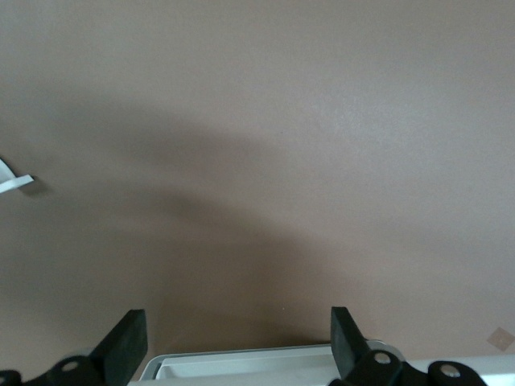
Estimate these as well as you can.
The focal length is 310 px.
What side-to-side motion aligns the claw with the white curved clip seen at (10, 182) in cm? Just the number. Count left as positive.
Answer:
+23.6
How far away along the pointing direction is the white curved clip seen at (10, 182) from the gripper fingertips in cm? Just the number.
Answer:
14.5
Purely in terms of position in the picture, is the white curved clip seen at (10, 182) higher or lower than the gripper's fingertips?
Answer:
higher
